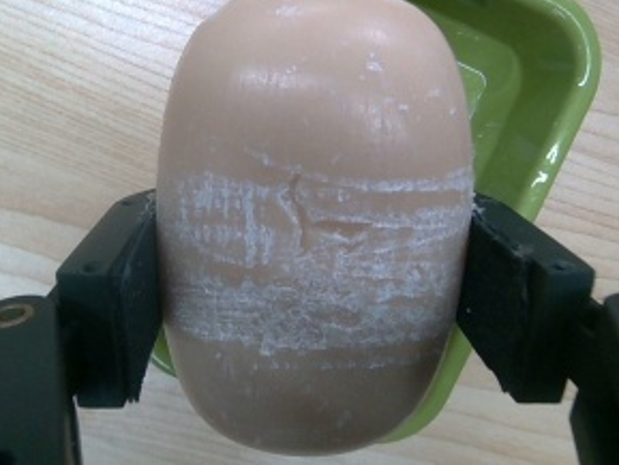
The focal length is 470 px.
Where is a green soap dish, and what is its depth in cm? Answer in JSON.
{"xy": [532, 48], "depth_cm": 12.9}
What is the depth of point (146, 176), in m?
0.15
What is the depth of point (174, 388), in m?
0.16
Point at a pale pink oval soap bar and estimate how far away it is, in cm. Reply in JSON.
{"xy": [315, 166], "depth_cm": 6.9}
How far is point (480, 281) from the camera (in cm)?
8.2
